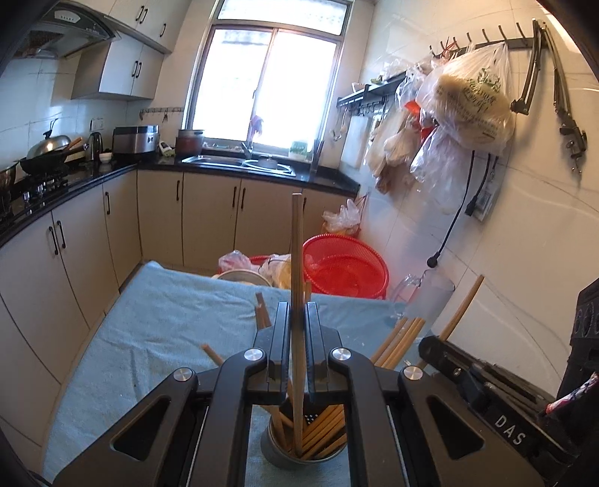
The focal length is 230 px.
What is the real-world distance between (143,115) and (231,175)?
3.826ft

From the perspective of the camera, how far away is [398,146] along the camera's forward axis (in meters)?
0.76

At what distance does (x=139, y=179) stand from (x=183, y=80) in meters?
0.92

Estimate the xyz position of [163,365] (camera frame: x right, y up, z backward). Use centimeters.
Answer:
(-20.3, -17.4, -27.2)

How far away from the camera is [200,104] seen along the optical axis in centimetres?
151.2

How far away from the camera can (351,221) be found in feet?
3.82

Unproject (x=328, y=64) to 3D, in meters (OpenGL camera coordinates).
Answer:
(0.251, 1.526, -1.430)

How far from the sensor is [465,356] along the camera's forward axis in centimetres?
10.6

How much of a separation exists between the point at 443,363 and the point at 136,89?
1982 mm

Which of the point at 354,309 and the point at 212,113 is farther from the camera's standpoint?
the point at 212,113

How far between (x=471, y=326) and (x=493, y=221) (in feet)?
0.91

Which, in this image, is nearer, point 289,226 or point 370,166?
point 370,166

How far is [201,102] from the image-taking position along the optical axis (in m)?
1.50

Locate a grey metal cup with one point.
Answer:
(277, 455)

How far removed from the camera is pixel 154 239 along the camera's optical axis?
138.6 centimetres

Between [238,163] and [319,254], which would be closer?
[319,254]

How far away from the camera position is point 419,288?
41.6 centimetres

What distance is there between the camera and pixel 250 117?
63.31 inches
